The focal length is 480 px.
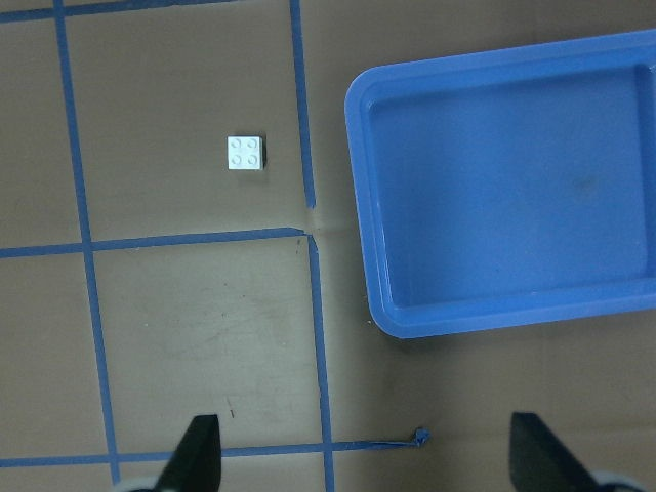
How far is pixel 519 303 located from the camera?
19.06 inches

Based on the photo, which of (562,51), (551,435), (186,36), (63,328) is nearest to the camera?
(551,435)

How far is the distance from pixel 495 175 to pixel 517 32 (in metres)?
0.143

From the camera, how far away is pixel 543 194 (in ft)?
1.597

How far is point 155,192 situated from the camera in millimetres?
499

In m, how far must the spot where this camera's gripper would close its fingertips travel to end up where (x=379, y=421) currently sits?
0.384

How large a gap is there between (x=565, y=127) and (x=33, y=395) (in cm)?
63.5

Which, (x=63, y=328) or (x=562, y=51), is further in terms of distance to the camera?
(x=63, y=328)

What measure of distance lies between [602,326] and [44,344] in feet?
1.968

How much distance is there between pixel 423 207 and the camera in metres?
0.492

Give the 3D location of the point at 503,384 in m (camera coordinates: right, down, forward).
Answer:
(0.186, 0.147, 0.511)

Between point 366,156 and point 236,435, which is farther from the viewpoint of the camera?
point 236,435

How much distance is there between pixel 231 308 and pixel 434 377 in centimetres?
23.1

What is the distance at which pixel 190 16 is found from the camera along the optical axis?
479mm

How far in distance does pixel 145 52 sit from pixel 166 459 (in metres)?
0.438

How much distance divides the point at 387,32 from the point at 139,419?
489 mm

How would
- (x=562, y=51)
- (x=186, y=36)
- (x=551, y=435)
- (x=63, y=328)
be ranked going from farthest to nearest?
(x=63, y=328) > (x=186, y=36) > (x=562, y=51) > (x=551, y=435)

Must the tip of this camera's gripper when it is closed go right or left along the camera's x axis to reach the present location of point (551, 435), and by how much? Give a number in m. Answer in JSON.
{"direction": "right", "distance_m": 0.048}

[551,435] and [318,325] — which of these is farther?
[318,325]

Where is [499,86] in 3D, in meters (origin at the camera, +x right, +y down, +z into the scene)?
(0.169, -0.162, 0.476)

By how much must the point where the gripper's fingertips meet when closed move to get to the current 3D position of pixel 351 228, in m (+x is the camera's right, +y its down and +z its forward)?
(0.009, -0.078, 0.337)

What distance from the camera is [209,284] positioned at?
50.7cm

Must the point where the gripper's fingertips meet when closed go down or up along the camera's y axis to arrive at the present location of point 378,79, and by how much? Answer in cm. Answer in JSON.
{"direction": "up", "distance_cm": 21.8}

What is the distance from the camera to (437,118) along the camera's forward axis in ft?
1.580

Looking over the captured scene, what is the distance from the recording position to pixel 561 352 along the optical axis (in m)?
0.505

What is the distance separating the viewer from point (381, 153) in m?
0.487

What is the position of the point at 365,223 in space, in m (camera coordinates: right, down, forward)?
(0.034, -0.024, 0.465)
